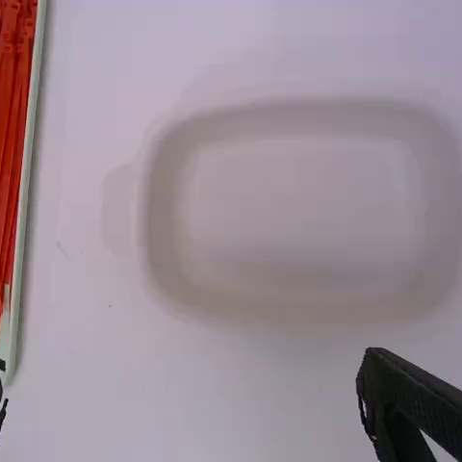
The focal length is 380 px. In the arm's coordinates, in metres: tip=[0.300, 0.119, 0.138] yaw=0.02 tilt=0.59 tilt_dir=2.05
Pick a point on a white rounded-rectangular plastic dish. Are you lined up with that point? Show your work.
White rounded-rectangular plastic dish: pixel (164, 221)
Spot straight below the gripper: (252, 301)
Gap right in the picture ≈ -0.059 m
Gap up in the picture ≈ 0.056 m
Picture right, in the arm's axes = (cos(yaw), sin(yaw)) = (cos(0.02), sin(0.02)) = (1.000, 0.020)
Picture up, in the arm's axes = (-sin(yaw), cos(yaw)) = (-0.020, 1.000)
Move = gap right × picture right + gap up × picture up = -0.059 × (1.000, 0.020) + 0.056 × (-0.020, 1.000) = (-0.060, 0.055) m
Goal = tip + move = (0.300, 0.119) + (-0.060, 0.055) = (0.240, 0.174) m
Length of the move = √((-0.060)² + 0.055²) = 0.081 m
Lined up (within 0.02 m)? 0.081 ≥ 0.02, so no
